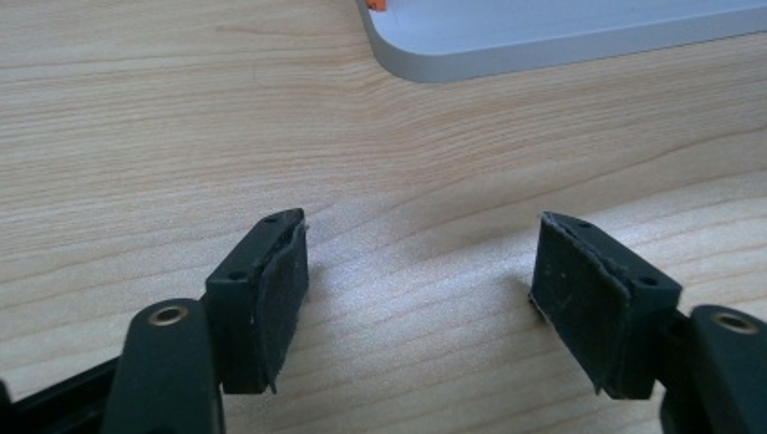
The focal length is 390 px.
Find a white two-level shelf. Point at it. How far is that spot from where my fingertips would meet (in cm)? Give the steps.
Where the fingertips would meet: pixel (417, 243), depth: about 11.4 cm
White two-level shelf: pixel (543, 35), depth: about 14.6 cm
Ahead = object depth - fingertip depth = 14.6 - 11.4 = 3.2 cm
Right of the fingertips: about 5.0 cm
Down from the fingertips: about -7.6 cm
Total distance = sqrt(ahead^2 + right^2 + down^2) = sqrt(3.2^2 + 5.0^2 + (-7.6)^2) = 9.6 cm
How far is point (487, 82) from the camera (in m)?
0.15
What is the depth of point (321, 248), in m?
0.11
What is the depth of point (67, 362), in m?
0.10
